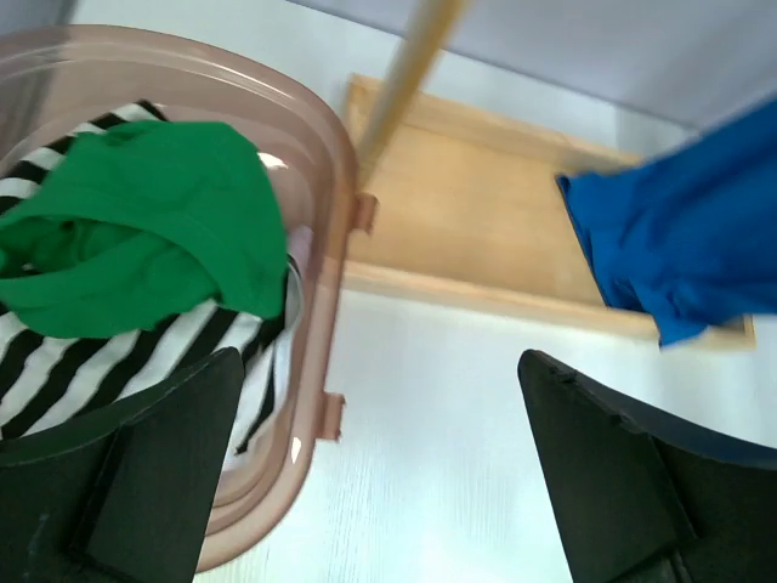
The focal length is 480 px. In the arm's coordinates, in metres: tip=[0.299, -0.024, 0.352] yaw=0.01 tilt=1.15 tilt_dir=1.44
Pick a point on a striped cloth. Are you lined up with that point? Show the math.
Striped cloth: at (55, 379)
Spot straight below the gripper: (293, 397)
Error right in the picture ≈ -0.180 m
Error up in the picture ≈ 0.010 m
Picture right, in the arm's axes = (cos(yaw), sin(yaw)) = (cos(0.01), sin(0.01)) = (1.000, 0.010)
Picture up, in the arm's axes = (-sin(yaw), cos(yaw)) = (-0.010, 1.000)
Move = error right × picture right + error up × picture up = -0.180 × (1.000, 0.010) + 0.010 × (-0.010, 1.000) = (-0.180, 0.008) m
Target = tip + move = (0.299, -0.024) + (-0.180, 0.008) = (0.119, -0.016) m
Length of the move = √((-0.180)² + 0.008²) = 0.180 m
Lined up (within 0.02 m)? 0.180 ≥ 0.02, so no
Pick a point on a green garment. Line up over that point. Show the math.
Green garment: at (154, 221)
Spot straight below the gripper: (293, 397)
Error right in the picture ≈ -0.111 m
Error up in the picture ≈ 0.118 m
Picture right, in the arm's axes = (cos(yaw), sin(yaw)) = (cos(0.01), sin(0.01)) = (1.000, 0.010)
Picture up, in the arm's axes = (-sin(yaw), cos(yaw)) = (-0.010, 1.000)
Move = error right × picture right + error up × picture up = -0.111 × (1.000, 0.010) + 0.118 × (-0.010, 1.000) = (-0.112, 0.117) m
Target = tip + move = (0.299, -0.024) + (-0.112, 0.117) = (0.187, 0.093) m
Length of the move = √((-0.112)² + 0.117²) = 0.162 m
Already lined up (within 0.02 m)? 0.162 ≥ 0.02, so no
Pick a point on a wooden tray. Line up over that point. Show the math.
Wooden tray: at (474, 233)
Spot straight below the gripper: (293, 397)
Error right in the picture ≈ 0.213 m
Error up in the picture ≈ 0.204 m
Picture right, in the arm's axes = (cos(yaw), sin(yaw)) = (cos(0.01), sin(0.01)) = (1.000, 0.010)
Picture up, in the arm's axes = (-sin(yaw), cos(yaw)) = (-0.010, 1.000)
Move = error right × picture right + error up × picture up = 0.213 × (1.000, 0.010) + 0.204 × (-0.010, 1.000) = (0.211, 0.206) m
Target = tip + move = (0.299, -0.024) + (0.211, 0.206) = (0.510, 0.182) m
Length of the move = √(0.211² + 0.206²) = 0.295 m
Already lined up (within 0.02 m)? 0.295 ≥ 0.02, so no
